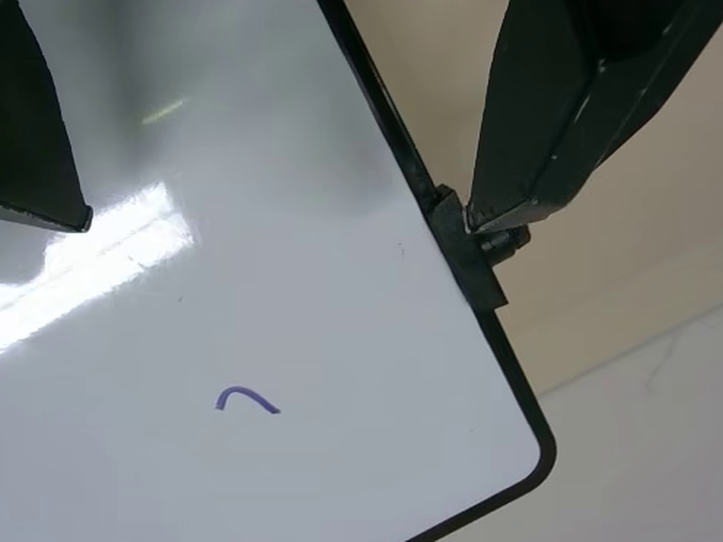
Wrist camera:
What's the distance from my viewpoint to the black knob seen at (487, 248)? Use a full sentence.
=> The black knob seen at (487, 248) sits 14.4 centimeters from the camera.
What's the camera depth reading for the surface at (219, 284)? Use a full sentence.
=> The z-distance from the camera to the surface at (219, 284) is 13.7 centimeters.
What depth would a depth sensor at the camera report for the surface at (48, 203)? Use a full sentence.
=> Judging by eye, the surface at (48, 203) is 9.0 centimeters from the camera.
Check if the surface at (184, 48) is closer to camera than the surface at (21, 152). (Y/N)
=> N
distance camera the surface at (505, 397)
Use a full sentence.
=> Judging by eye, the surface at (505, 397) is 16.2 centimeters from the camera.
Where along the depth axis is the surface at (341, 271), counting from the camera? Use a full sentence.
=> The picture puts the surface at (341, 271) at a depth of 14.2 centimeters.
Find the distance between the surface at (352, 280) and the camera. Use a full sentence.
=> Judging by eye, the surface at (352, 280) is 14.4 centimeters from the camera.
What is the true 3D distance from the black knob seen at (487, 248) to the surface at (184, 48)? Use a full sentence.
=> A string stretched from the black knob seen at (487, 248) to the surface at (184, 48) would measure 8.4 centimeters.
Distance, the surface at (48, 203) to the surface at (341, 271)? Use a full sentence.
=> The 3D distance between the surface at (48, 203) and the surface at (341, 271) comes to 7.1 centimeters.
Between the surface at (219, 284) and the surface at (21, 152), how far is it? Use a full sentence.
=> From the surface at (21, 152) to the surface at (219, 284) it is 6.2 centimeters.
